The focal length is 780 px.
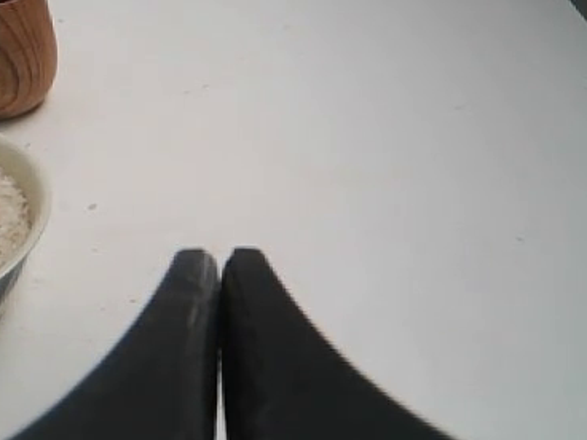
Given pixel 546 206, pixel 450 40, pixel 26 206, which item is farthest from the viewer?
pixel 450 40

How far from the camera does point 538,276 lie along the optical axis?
1.320 ft

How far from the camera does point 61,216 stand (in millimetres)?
395

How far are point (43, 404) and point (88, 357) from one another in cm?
2.7

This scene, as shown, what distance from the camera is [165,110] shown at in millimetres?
479

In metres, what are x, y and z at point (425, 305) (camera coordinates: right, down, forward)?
(0.060, 0.038, 0.379)

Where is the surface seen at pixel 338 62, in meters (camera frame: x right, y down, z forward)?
(0.032, -0.109, 0.546)

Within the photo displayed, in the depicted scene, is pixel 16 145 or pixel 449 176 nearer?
pixel 16 145

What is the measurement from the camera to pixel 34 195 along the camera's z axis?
330mm

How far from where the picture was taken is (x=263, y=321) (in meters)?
0.101

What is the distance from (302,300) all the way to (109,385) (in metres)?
0.292

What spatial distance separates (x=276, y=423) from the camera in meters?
0.074

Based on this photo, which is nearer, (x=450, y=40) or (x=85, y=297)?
(x=85, y=297)

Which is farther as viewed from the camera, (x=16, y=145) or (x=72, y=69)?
(x=72, y=69)

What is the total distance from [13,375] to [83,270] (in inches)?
2.54

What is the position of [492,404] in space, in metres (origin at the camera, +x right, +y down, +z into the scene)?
(0.079, 0.073, 0.341)

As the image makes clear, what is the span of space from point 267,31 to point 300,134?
0.135m

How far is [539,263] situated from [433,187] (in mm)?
70

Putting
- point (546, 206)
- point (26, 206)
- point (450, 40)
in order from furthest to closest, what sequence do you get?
point (450, 40), point (546, 206), point (26, 206)

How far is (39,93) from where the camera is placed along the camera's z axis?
1.469 ft

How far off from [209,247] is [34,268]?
85 millimetres

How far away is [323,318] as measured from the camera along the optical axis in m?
0.364

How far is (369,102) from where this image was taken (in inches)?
20.05
